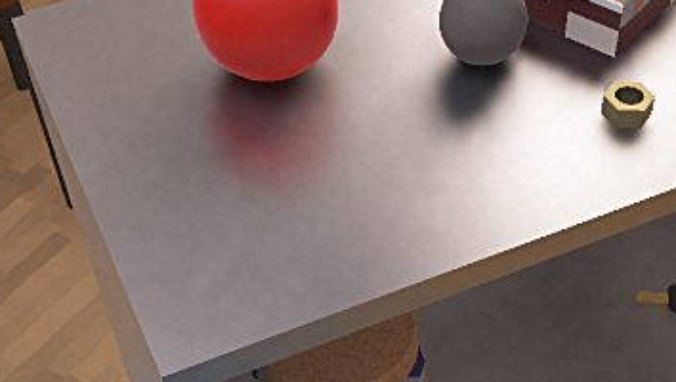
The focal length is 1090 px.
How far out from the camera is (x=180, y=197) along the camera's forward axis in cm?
45.2

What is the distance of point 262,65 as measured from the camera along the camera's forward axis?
476 millimetres

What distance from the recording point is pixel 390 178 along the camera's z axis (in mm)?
454

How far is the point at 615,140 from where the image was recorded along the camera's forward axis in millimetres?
465

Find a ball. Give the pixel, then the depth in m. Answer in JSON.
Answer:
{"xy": [484, 20], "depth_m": 0.477}

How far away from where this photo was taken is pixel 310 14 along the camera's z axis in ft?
1.539

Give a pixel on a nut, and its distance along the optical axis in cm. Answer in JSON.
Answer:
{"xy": [627, 104], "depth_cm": 48.1}
